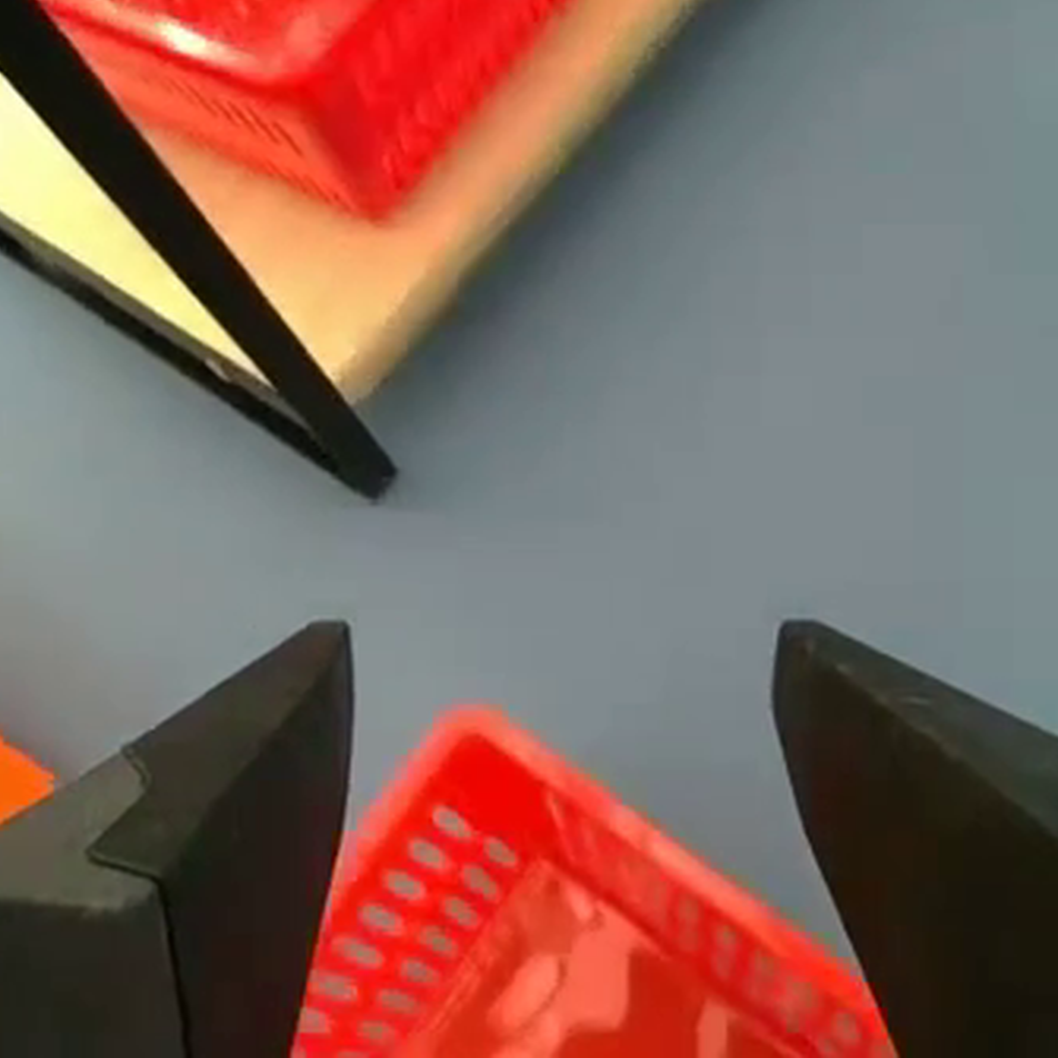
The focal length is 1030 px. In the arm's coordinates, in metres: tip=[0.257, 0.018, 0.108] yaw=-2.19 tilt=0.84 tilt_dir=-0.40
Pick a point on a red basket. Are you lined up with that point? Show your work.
Red basket: pixel (551, 917)
Spot straight below the gripper: (627, 797)
Error right in the picture ≈ -0.022 m
Error up in the picture ≈ -0.014 m
Picture right, in the arm's axes = (cos(yaw), sin(yaw)) = (cos(-2.19), sin(-2.19)) = (-0.580, -0.814)
Picture up, in the arm's axes = (-sin(yaw), cos(yaw)) = (0.814, -0.580)
Move = error right · picture right + error up · picture up = -0.022 · (-0.580, -0.814) + (-0.014) · (0.814, -0.580) = (0.001, 0.026) m
Target = tip + move = (0.257, 0.018) + (0.001, 0.026) = (0.258, 0.044) m
Length of the move = √(0.001² + 0.026²) = 0.026 m
Lined up (within 0.02 m)? 0.026 ≥ 0.02, so no
